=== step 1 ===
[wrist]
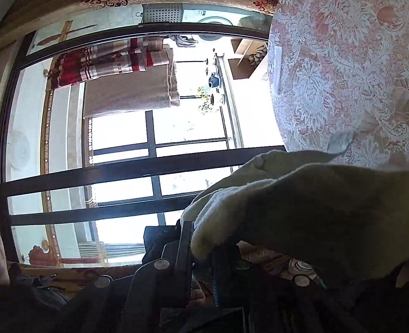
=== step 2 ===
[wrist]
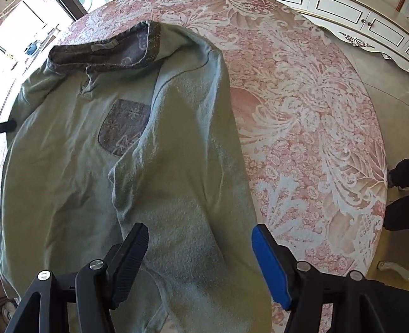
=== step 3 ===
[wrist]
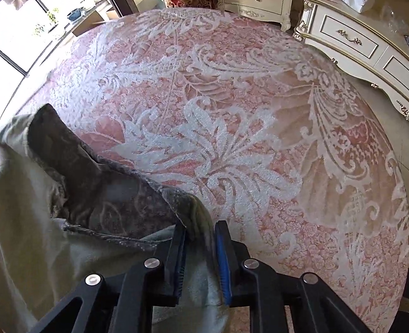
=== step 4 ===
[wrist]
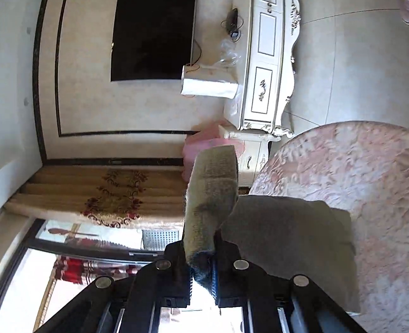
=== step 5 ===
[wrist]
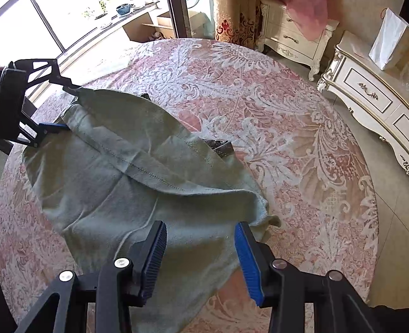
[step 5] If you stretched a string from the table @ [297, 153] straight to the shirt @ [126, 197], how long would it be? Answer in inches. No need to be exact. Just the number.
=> 9
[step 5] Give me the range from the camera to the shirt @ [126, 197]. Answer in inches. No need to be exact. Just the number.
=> 9
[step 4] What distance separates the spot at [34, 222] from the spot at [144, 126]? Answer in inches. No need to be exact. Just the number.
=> 58
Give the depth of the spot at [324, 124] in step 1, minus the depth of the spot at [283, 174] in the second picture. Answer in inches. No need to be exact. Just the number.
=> 11
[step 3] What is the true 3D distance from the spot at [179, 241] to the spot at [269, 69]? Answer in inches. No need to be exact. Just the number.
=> 7
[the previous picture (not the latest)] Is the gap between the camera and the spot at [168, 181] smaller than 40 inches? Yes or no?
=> No
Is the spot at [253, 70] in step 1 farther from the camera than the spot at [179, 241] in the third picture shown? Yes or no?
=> Yes
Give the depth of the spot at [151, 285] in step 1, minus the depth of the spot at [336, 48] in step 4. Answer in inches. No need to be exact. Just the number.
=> -29
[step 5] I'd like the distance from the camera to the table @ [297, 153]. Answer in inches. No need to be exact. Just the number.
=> 10
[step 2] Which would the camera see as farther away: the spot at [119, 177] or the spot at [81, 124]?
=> spot at [81, 124]
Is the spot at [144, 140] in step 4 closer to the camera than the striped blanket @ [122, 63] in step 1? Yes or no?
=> No
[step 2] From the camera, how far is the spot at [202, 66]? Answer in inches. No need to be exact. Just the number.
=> 7
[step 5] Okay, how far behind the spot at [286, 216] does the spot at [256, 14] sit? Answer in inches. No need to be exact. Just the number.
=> 30
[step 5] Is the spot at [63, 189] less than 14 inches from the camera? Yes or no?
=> Yes
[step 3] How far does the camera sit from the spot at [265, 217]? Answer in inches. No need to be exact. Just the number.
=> 5
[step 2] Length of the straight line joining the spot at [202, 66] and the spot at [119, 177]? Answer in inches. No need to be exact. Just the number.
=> 5
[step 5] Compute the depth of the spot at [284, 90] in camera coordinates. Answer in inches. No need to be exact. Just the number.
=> 11
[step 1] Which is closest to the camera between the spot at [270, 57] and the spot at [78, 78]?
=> spot at [270, 57]
